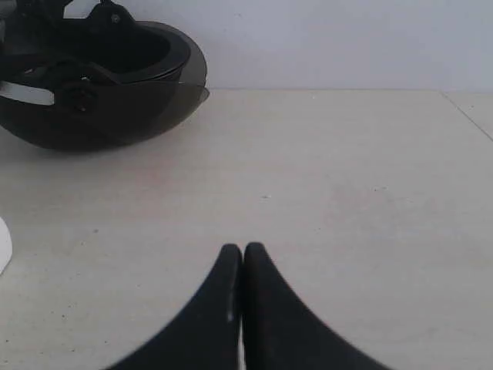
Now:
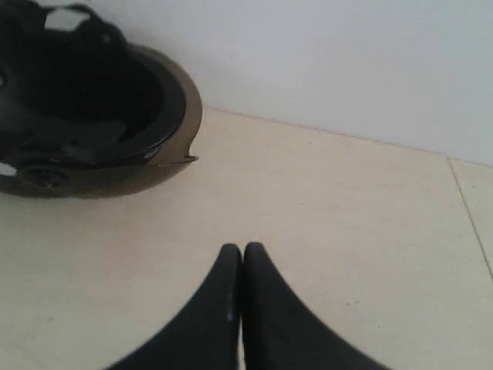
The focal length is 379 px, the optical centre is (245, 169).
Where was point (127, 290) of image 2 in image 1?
[163, 200]
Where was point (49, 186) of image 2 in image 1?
[83, 109]
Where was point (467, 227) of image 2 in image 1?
[477, 131]
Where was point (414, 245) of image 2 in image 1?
[428, 147]
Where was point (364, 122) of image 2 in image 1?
[354, 68]
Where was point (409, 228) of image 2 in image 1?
[420, 137]
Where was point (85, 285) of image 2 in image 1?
[124, 201]
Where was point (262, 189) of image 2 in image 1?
[273, 128]
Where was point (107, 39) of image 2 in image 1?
[117, 19]
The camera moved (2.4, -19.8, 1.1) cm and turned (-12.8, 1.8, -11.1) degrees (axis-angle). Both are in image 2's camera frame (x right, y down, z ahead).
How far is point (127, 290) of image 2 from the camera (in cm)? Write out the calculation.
In image 1: (163, 200)
Lens distortion: small
Without the rotation = (163, 200) rotated by (12.8, -1.8, 11.1) degrees = (153, 97)
Disparity in y = 97 - 290 = -193 px
Pixels from centre = 97 - 169 = -72 px
Depth = (focal length · move down - pixels from centre · move ahead) / disparity = (379 · (-19.8) - (-72) · 1.1) / (-193) = (-7504.2 - (-79.2)) / (-193) = -7425 / (-193) = 38.5 cm
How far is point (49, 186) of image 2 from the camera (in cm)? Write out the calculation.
In image 1: (83, 109)
Lens distortion: small
Without the rotation = (83, 109) rotated by (12.8, -1.8, 11.1) degrees = (81, -19)
Disparity in y = -19 - 186 = -205 px
Pixels from centre = -19 - 169 = -188 px
Depth = (focal length · move down - pixels from centre · move ahead) / disparity = (379 · (-19.8) - (-188) · 1.1) / (-205) = (-7504.2 - (-206.8)) / (-205) = -7297.4 / (-205) = 35.6 cm
